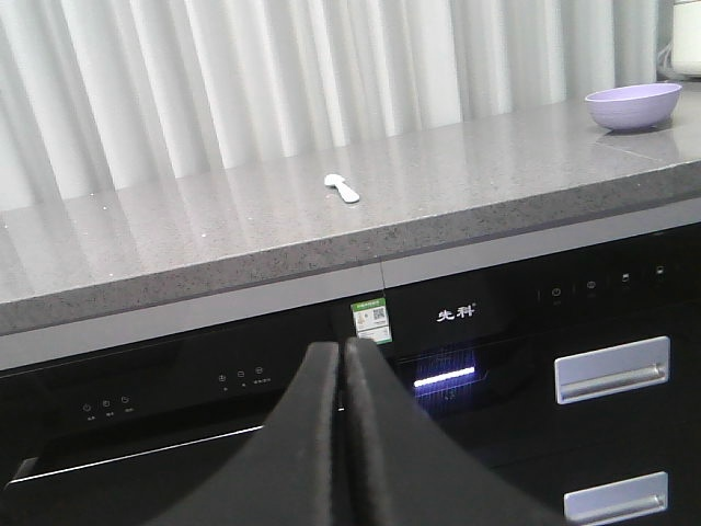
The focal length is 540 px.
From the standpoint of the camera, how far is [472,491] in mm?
65

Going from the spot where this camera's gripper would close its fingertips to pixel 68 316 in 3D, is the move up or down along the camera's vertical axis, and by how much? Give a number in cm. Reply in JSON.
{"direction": "down", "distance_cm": 6.1}

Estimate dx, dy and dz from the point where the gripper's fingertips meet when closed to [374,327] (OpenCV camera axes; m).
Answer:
(0.049, 0.084, 0.606)

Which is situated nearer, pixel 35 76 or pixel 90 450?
pixel 90 450

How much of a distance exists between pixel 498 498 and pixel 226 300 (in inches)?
25.53

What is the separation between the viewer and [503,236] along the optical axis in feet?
2.279

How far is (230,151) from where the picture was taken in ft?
4.183

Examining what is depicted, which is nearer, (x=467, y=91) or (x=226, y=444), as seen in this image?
(x=226, y=444)

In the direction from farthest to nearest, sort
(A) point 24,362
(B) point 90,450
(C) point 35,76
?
(C) point 35,76 → (B) point 90,450 → (A) point 24,362

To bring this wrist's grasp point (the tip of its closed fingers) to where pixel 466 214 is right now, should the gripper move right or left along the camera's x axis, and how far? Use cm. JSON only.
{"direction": "right", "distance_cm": 15.8}

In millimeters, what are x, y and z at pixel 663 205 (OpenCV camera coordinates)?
(417, -47, 702)

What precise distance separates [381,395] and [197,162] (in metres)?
1.275

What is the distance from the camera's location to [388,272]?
0.700 m

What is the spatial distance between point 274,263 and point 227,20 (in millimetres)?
763

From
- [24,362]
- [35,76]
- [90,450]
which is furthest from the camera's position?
[35,76]

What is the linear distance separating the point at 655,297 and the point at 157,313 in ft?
2.181

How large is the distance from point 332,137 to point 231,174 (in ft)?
0.872

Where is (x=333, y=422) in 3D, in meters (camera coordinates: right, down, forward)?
(-0.001, 0.030, 0.091)

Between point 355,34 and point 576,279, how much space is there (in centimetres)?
78.9

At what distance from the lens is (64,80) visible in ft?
4.076

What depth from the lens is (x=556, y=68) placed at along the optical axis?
127.0cm

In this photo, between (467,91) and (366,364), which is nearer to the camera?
(366,364)

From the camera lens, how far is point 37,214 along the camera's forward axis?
116.8cm

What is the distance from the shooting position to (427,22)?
48.30 inches

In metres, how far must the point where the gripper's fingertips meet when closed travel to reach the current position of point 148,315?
0.615

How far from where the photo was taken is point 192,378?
72.2 centimetres

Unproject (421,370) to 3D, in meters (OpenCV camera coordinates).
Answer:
(0.116, 0.179, 0.754)
